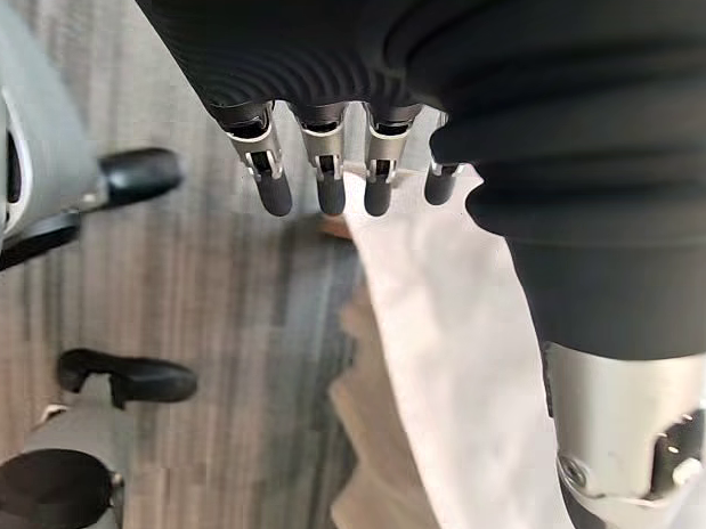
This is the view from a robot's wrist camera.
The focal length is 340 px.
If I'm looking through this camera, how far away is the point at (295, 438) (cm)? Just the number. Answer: 69.4
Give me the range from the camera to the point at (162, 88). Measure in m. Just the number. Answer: 0.514
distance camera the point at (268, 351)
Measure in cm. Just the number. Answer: 64.9
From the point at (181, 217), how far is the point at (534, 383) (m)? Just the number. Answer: 0.552
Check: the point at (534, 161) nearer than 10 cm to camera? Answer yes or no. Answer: Yes
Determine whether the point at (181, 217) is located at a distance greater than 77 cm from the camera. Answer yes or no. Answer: No
